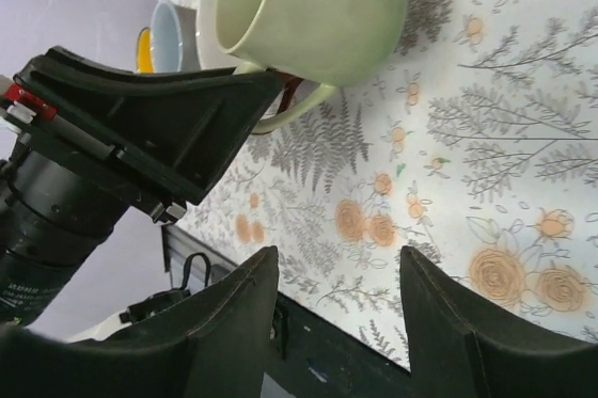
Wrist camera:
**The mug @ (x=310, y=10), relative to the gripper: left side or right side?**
left

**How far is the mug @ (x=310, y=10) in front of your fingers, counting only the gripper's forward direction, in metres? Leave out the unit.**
0.123

